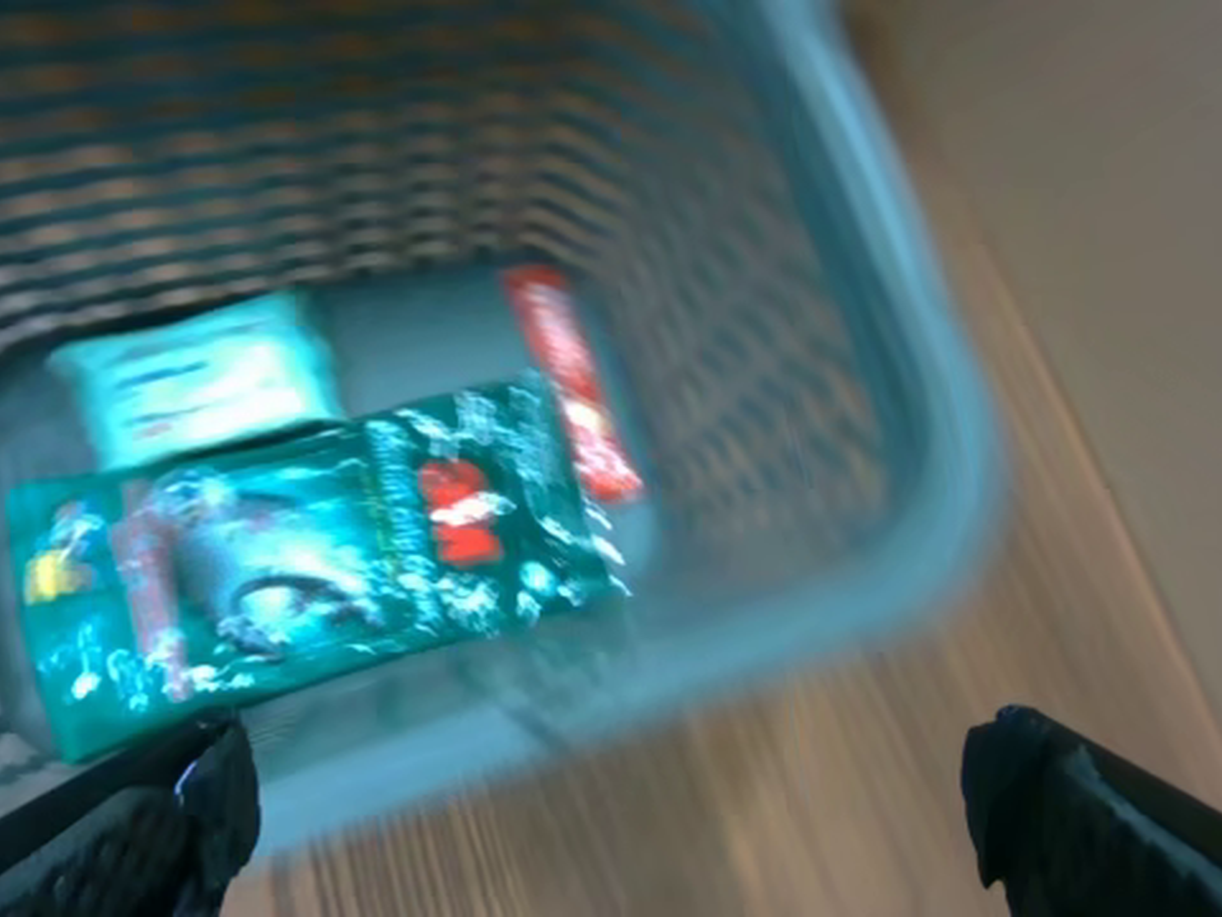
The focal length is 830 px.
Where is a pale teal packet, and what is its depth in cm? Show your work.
Location: (210, 380)
Endpoints: (181, 322), (210, 446)
Size in pixels = sqrt((210 - 181)^2 + (446 - 322)^2) = 127 px
Real size: about 7.1 cm
Depth = focal length * real size / size in pixels = 830 * 7.1 / 127 = 46.4 cm
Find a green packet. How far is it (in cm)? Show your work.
Location: (250, 571)
Endpoints: (24, 631), (571, 467)
Size in pixels = sqrt((571 - 24)^2 + (631 - 467)^2) = 571 px
Real size: about 29.0 cm
Depth = focal length * real size / size in pixels = 830 * 29.0 / 571 = 42.2 cm
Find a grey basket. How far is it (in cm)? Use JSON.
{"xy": [98, 164], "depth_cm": 34.5}
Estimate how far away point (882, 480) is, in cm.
30.1
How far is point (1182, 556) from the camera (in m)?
0.59
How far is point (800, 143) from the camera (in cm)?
30.7
